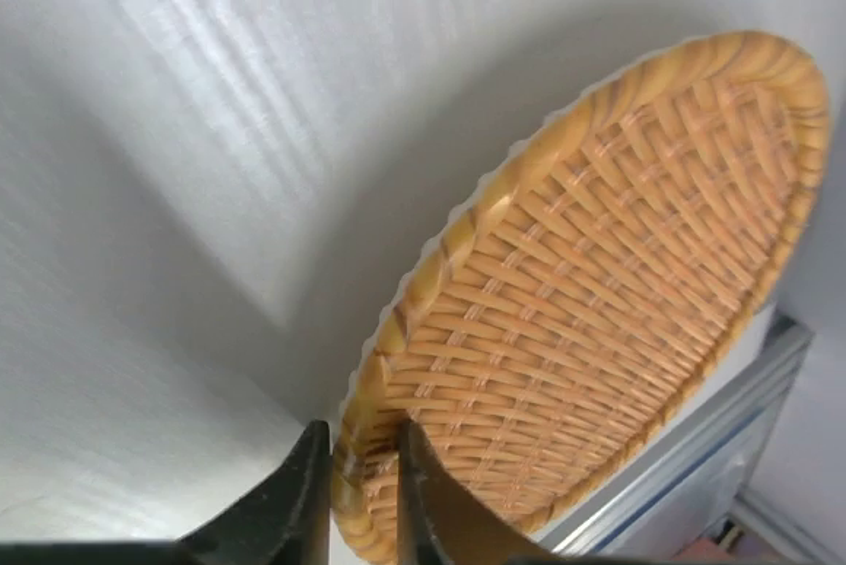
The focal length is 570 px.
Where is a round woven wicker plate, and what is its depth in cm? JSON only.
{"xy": [597, 276], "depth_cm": 15.7}
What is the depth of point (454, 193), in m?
0.130
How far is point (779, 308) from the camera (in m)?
0.365
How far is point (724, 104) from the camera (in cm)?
13.8
